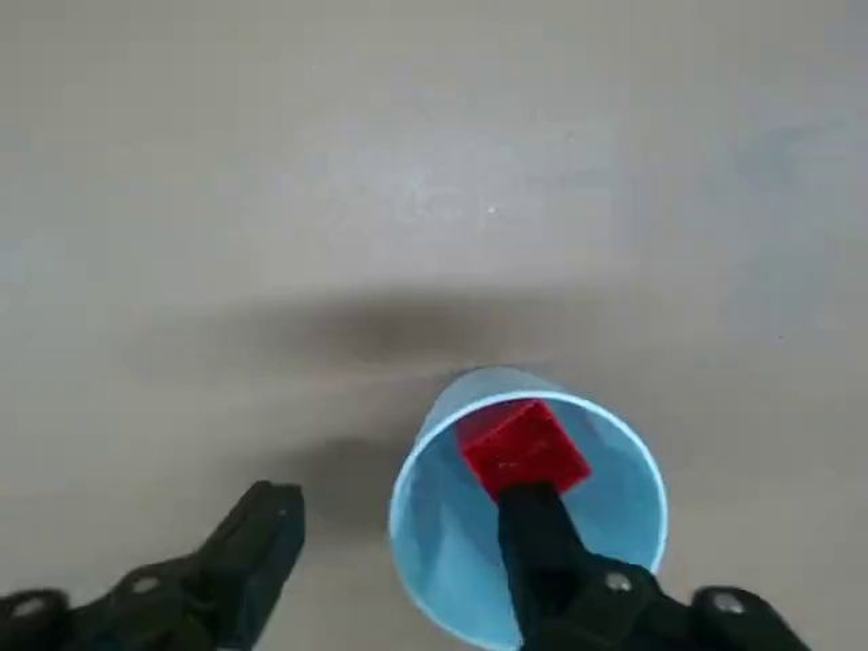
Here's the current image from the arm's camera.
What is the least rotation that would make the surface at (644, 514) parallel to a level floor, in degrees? about 79°
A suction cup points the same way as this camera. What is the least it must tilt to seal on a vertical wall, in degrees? about 83°
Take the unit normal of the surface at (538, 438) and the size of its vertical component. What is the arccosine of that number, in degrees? about 4°
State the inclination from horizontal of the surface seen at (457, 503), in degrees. about 74°
